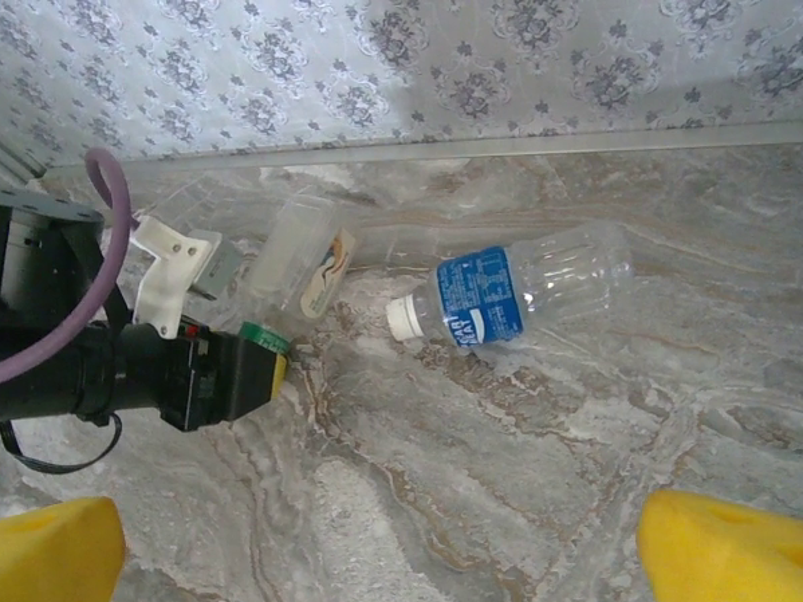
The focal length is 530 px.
Input: For the white cap @ (402, 318), what's the left/right correction for the gripper (centimeters)?
Output: Should be 1.9cm to the right.
Input: Forward gap along the gripper's axis between gripper tips and the bottle @ (485, 295) (centimeters)?
Output: 24.3cm ahead.
Input: Is the bottle @ (485, 295) left or right of the gripper, and by how much (centimeters)?
Output: Roughly 7.1cm to the right.
Input: What is the depth gap between the gripper fingertips and the white cap @ (402, 318), along the approach direction only (centimeters)?
Output: Roughly 26.4cm.
